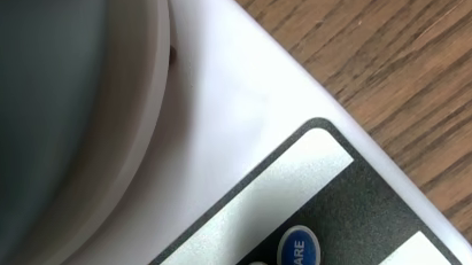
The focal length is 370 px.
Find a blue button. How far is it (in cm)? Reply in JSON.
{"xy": [299, 249], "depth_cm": 9.6}
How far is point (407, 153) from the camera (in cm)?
11.1
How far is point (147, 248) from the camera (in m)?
0.100
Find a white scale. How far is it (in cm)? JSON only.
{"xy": [242, 99], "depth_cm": 9.9}
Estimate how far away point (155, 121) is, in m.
0.094
